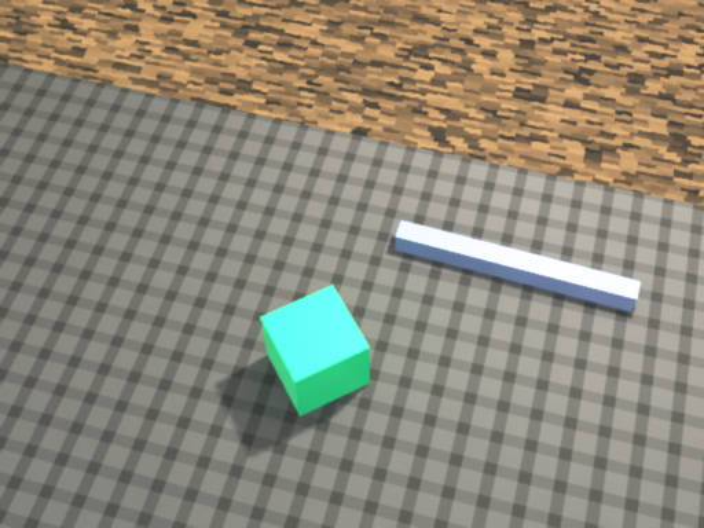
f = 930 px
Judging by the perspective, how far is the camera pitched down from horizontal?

~57 deg.

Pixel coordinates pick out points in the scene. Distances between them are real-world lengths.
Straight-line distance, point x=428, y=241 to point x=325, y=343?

~0.101 m.

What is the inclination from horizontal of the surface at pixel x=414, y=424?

~0 deg.

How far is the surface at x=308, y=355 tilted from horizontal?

~0 deg.

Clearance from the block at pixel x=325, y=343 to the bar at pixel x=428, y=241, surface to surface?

~0.060 m.

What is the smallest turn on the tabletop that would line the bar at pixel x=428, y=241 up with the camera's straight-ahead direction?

~70 deg.

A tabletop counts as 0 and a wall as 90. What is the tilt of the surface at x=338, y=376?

~90 deg.

